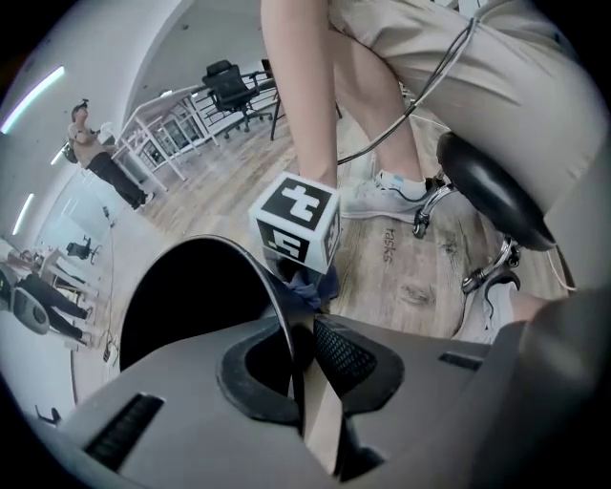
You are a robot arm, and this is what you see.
<question>What distance separates the spot at pixel <206, 170> from the camera?</question>
<answer>About 963 millimeters</answer>
<question>How far does the camera sit from the spot at pixel <388, 290>?</question>
<answer>About 280 millimeters</answer>
<question>how far away is the spot at pixel <248, 187> from the camera in this shot</question>
<answer>About 627 millimeters</answer>
<question>Is the spot at pixel <321, 263> further away from the camera than the spot at pixel <355, 244>? Answer yes or no.</question>
<answer>No</answer>
<question>By how much does the camera's distance to the spot at pixel <211, 170> exceed its distance to the spot at pixel <431, 250>?</question>
<answer>About 628 millimeters</answer>
<question>How much is the distance from the spot at pixel <355, 244> to the spot at pixel <321, 263>?</question>
<answer>About 241 millimeters</answer>
